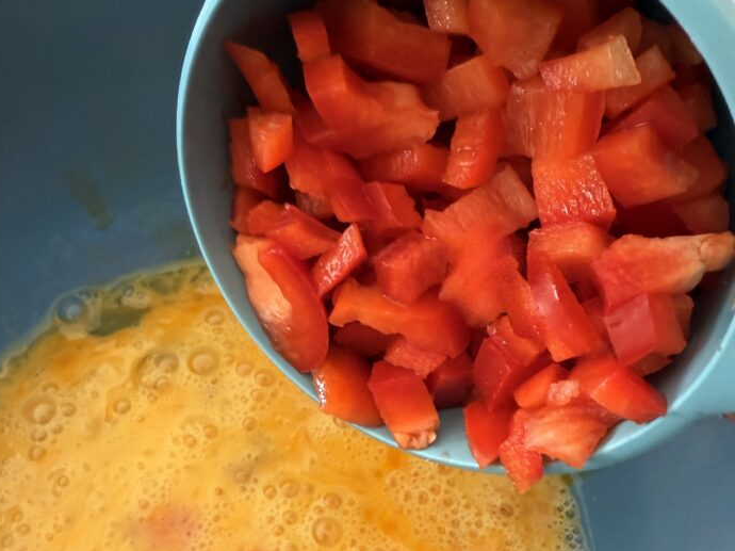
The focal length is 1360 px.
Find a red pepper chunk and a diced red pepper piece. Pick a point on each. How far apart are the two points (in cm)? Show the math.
Red pepper chunk: at (559, 312), depth ~ 18.5 cm
Diced red pepper piece: at (403, 319), depth ~ 19.5 cm
Difference across the image ~ 2.1 cm
Depth difference = 19.5 - 18.5 = 1.0 cm
Straight-line distance = sqrt(difference across the image**2 + depth difference**2) = sqrt(2.1**2 + 1.0**2) = 2.3 cm
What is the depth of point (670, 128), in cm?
18.0
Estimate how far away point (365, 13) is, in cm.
19.1
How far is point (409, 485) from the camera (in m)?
0.246
